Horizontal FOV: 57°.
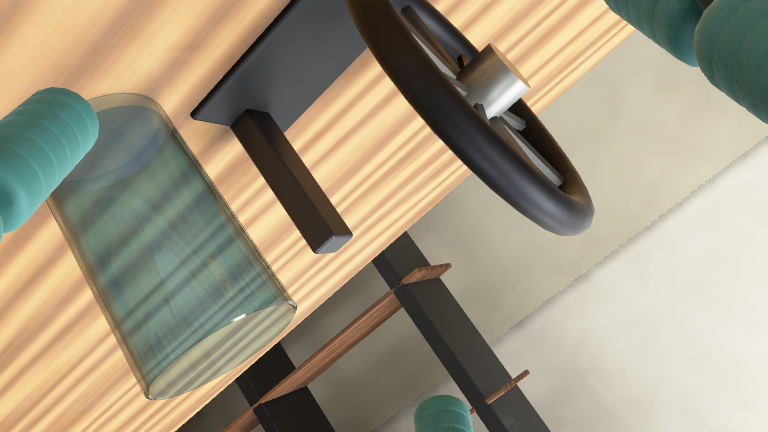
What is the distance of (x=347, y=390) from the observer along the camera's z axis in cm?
344.4

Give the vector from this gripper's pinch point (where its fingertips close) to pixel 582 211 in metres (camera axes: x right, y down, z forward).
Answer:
(0.106, 0.002, 0.210)

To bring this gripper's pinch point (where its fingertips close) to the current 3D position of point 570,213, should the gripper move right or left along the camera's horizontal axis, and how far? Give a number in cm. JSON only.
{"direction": "right", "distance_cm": 9.6}

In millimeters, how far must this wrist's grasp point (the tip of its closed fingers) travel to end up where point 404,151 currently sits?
575

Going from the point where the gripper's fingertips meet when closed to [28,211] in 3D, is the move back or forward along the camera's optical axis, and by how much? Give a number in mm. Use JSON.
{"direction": "back", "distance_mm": 41}

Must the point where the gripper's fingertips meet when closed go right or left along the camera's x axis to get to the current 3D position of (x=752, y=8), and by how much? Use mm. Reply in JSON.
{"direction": "right", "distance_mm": 49}

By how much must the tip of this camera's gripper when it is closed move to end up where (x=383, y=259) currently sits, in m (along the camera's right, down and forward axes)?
(-0.001, 0.162, 2.406)

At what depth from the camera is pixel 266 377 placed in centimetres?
294.0

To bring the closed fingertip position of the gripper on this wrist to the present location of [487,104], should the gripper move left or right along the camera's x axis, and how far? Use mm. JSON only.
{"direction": "right", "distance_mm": 60}

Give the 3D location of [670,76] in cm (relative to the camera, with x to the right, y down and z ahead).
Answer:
(112.6, -54.8, 279.1)

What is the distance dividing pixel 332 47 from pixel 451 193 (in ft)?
9.01

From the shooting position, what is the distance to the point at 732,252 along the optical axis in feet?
8.98

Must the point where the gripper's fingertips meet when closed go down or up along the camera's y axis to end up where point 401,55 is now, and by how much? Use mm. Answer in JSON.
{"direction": "up", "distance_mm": 70}

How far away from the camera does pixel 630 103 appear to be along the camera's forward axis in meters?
2.86

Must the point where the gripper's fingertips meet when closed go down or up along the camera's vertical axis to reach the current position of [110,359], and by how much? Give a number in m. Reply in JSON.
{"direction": "down", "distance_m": 0.153}

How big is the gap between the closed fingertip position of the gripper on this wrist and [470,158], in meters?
0.17

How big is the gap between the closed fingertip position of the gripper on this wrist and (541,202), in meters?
0.20

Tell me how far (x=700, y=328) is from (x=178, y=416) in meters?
2.29

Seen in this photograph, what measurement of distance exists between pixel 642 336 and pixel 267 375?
5.072 ft

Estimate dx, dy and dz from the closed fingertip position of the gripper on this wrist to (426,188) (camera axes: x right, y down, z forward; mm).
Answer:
(54, -30, 726)
